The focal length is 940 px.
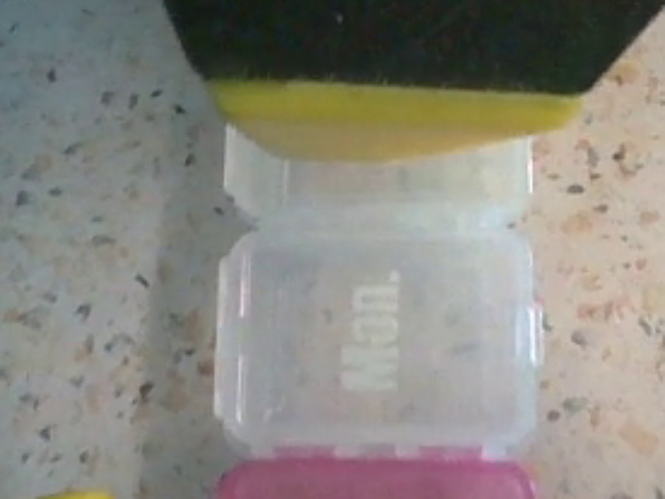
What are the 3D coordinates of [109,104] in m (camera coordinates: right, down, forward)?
(-0.036, -0.023, 0.153)

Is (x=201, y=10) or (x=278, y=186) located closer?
(x=201, y=10)

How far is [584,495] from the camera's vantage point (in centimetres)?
13.1

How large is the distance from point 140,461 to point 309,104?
79mm

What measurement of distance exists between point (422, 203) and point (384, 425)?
0.093ft

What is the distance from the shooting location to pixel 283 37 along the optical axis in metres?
0.078

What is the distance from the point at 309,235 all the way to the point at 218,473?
0.043 metres

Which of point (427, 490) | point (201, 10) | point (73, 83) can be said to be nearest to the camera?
point (201, 10)

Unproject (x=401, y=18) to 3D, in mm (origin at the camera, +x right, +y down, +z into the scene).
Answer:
(6, -19, 77)

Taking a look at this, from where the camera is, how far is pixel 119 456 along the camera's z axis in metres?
0.144

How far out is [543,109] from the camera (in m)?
0.088

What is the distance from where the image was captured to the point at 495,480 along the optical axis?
0.112m

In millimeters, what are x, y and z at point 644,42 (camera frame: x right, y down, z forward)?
(48, -32, 139)

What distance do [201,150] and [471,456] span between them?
6.6 cm

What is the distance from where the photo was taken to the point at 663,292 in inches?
5.25

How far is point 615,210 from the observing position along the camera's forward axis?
0.136 metres

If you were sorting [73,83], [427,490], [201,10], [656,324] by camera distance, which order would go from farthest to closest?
1. [73,83]
2. [656,324]
3. [427,490]
4. [201,10]

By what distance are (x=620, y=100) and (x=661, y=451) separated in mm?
52

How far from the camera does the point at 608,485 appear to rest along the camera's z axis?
131mm

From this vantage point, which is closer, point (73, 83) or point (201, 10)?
point (201, 10)

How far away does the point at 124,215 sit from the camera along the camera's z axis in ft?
0.492

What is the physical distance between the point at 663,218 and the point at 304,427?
6.1cm
